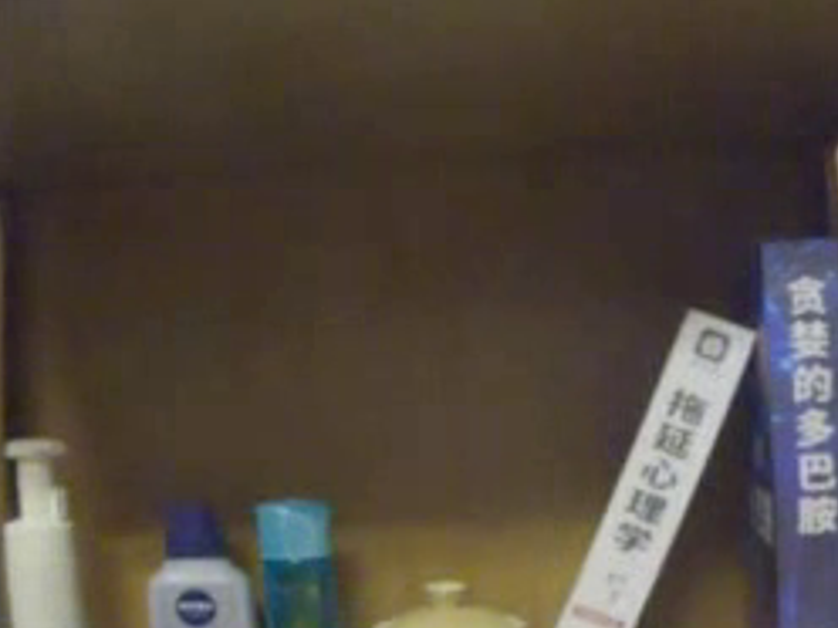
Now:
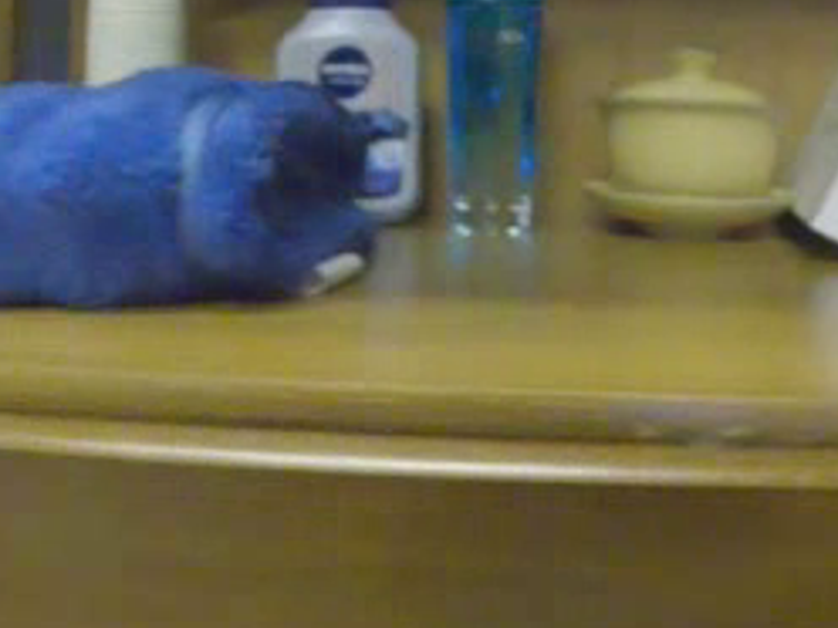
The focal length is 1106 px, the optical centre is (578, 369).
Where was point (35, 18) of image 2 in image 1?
out of view
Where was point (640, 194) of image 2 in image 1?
out of view
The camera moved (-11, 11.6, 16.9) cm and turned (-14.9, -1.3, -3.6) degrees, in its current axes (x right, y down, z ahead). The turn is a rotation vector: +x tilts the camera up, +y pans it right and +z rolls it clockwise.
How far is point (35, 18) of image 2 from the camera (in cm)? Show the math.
Match in image 1: out of view, so can't triangulate
Estimated depth ~ 42.5 cm
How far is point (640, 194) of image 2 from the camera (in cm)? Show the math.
Match in image 1: out of view, so can't triangulate
Estimated depth ~ 41.2 cm
